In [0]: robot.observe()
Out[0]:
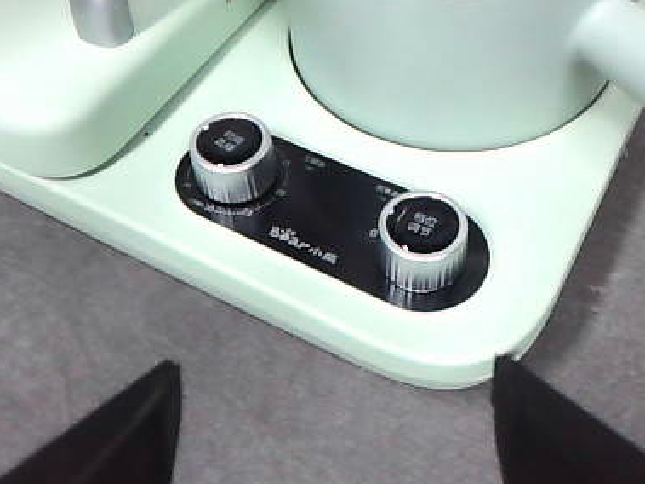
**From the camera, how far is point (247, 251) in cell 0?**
29.8 centimeters

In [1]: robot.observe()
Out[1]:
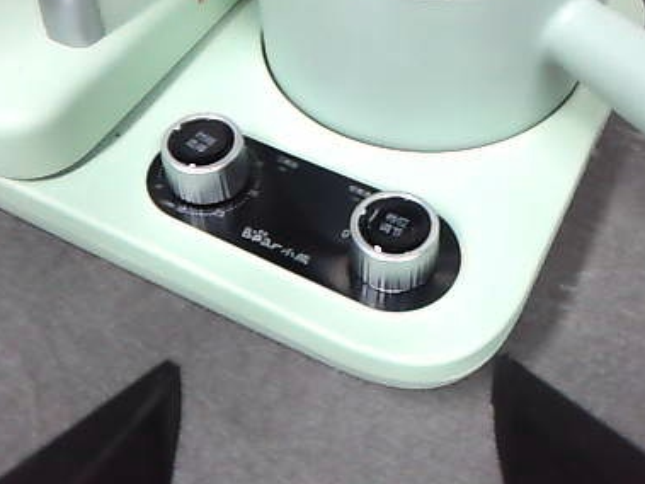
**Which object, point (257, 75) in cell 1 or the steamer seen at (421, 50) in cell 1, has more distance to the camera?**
point (257, 75) in cell 1

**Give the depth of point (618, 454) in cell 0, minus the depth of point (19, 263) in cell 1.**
-27.4 centimeters

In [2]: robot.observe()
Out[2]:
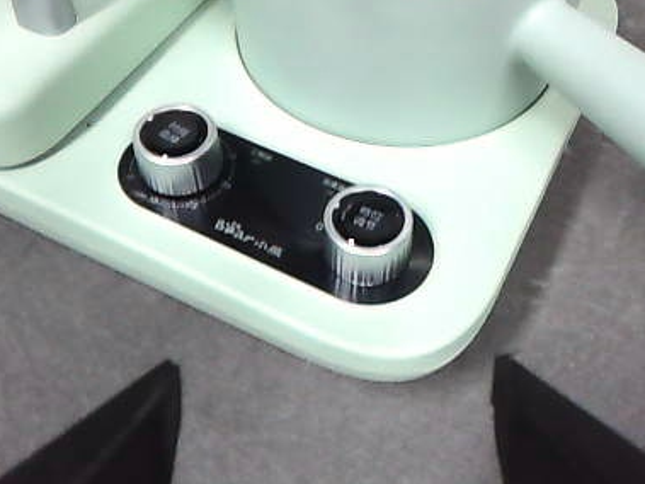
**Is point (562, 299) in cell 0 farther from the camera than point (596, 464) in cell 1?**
yep

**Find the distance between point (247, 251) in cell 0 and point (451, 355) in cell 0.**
8.7 centimeters

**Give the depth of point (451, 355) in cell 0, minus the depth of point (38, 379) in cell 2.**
-5.4 centimeters

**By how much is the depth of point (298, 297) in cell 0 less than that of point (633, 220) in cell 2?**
8.5 centimeters

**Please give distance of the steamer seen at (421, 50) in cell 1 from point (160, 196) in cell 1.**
11.8 centimeters

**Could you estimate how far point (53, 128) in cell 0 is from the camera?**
30.3 centimeters

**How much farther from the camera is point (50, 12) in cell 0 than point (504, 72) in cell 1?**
4.4 centimeters

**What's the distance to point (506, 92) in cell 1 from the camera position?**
29.9 centimeters

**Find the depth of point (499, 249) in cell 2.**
29.5 centimeters

